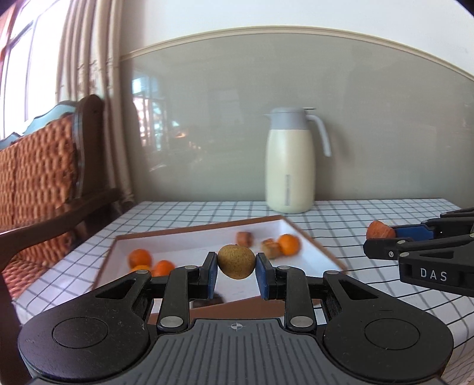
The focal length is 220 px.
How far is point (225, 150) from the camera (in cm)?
67.8
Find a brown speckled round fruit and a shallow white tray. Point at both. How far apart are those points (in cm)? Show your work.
Brown speckled round fruit: at (236, 261), depth ≈ 13.9 cm
Shallow white tray: at (185, 246), depth ≈ 40.3 cm
Offset across the image ≈ 10.5 cm
Depth offset = 40.3 − 13.9 = 26.4 cm
Total distance = √(offset across the image² + depth offset²) = √(10.5² + 26.4²) = 28.4 cm
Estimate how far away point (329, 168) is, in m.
0.647
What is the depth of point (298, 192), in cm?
53.8
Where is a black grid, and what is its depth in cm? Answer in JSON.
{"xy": [338, 224], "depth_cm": 48.6}
